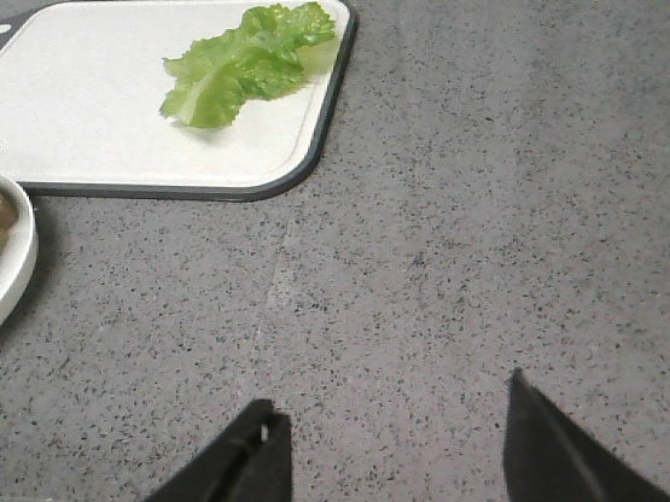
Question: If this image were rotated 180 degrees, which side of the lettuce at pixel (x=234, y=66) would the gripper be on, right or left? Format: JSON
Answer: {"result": "left"}

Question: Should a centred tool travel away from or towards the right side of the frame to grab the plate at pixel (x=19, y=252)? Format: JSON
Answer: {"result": "away from"}

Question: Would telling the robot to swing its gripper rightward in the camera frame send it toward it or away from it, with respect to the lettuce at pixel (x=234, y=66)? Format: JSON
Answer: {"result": "away from it"}

